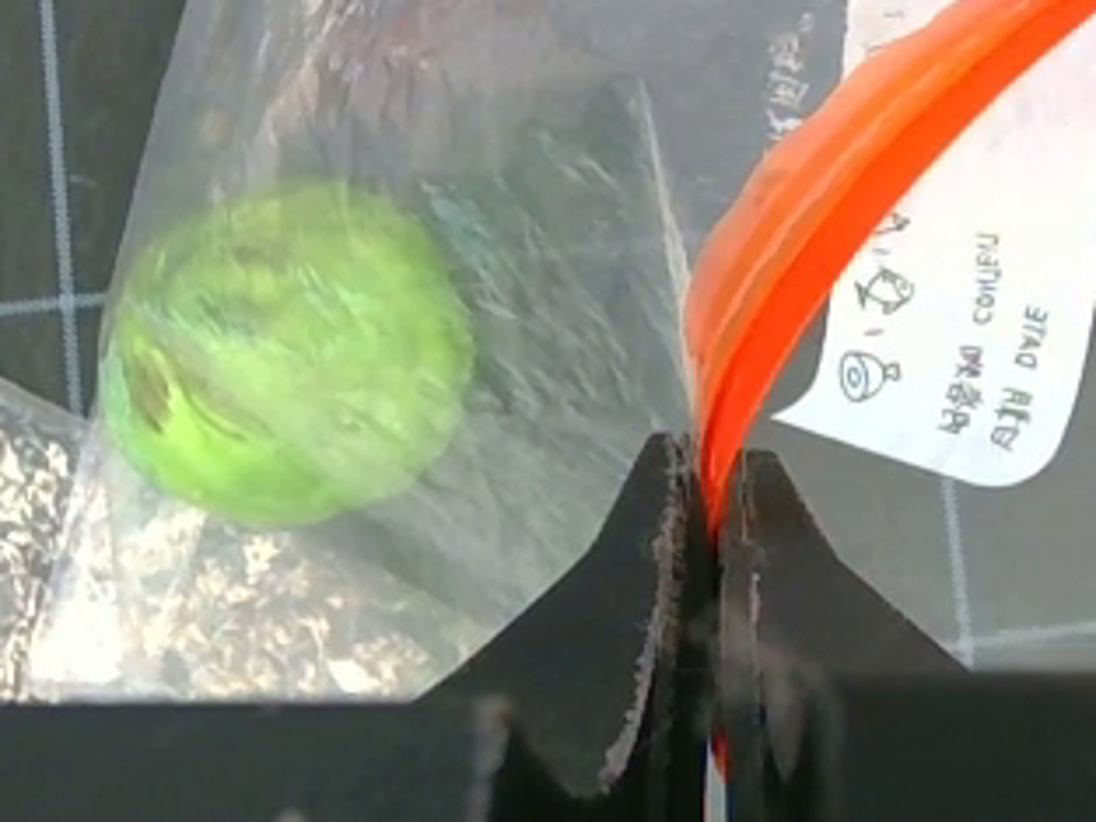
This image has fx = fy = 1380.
- Jaw opening for the light green fruit? Answer in a sentence.
- The breadth of the light green fruit is about 8.4 cm.
- How far is the light green fruit @ x=288, y=344 to the white label @ x=933, y=306? Answer in a sentence.
- The distance separating the light green fruit @ x=288, y=344 and the white label @ x=933, y=306 is roughly 14.5 cm.
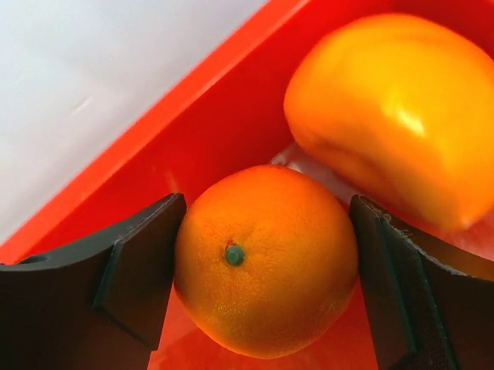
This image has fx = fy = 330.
- Jaw opening for the orange fruit @ x=265, y=278? Answer in a sentence.
- The breadth of the orange fruit @ x=265, y=278 is about 6.2 cm.
